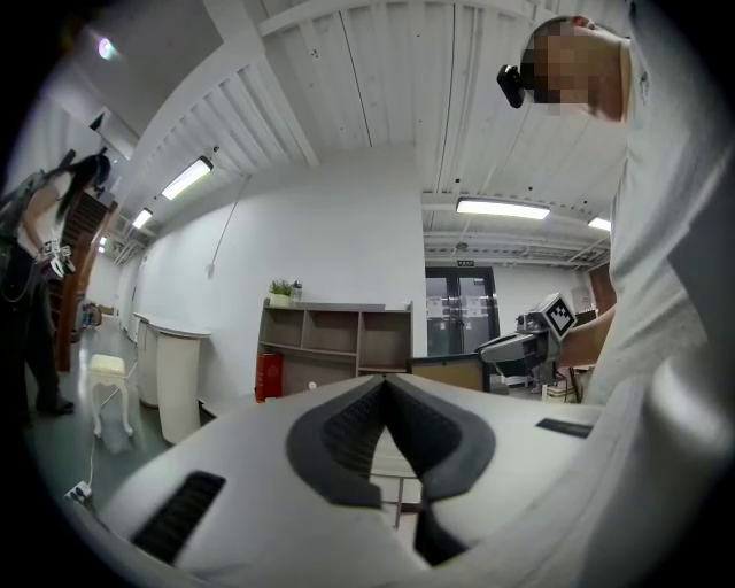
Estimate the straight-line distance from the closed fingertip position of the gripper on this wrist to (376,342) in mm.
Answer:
788

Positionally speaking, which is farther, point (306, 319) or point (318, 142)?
point (318, 142)

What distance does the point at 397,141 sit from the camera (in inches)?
55.96

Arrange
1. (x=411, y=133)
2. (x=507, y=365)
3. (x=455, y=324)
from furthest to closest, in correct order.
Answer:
(x=455, y=324), (x=411, y=133), (x=507, y=365)

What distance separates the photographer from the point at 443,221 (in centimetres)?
249.2

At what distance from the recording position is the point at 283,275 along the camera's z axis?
1.127 meters

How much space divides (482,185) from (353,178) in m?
1.679

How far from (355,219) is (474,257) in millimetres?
3077

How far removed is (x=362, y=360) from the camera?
84.7 cm

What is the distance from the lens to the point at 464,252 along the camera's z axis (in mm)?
3285

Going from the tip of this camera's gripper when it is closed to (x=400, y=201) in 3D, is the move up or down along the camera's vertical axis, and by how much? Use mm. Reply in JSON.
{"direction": "up", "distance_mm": 701}

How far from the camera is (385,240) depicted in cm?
107.7

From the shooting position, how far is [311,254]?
1.137m

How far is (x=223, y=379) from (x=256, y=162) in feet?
7.130

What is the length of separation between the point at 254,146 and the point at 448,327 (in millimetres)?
4062

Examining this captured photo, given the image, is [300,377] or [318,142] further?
[318,142]

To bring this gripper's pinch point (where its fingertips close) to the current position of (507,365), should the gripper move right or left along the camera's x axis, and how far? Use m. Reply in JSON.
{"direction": "right", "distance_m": 0.231}

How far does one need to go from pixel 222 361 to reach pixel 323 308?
0.935 metres

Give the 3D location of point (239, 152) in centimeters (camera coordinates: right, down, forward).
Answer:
(-143.7, -150.2, 128.3)

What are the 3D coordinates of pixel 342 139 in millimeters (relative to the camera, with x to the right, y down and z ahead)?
(-299, -1517, 1390)

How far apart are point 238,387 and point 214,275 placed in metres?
1.026

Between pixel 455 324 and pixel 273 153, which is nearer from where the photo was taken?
pixel 273 153

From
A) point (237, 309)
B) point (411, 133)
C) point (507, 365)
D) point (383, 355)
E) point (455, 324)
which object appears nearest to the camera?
point (507, 365)

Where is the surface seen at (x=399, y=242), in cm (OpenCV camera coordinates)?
(16.6, -30.3, 105.8)

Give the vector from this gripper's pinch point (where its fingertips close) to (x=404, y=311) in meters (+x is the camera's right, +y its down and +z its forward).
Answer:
(0.153, 0.051, 0.743)

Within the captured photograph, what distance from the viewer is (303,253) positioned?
115.2 cm

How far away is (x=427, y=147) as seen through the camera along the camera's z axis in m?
1.447
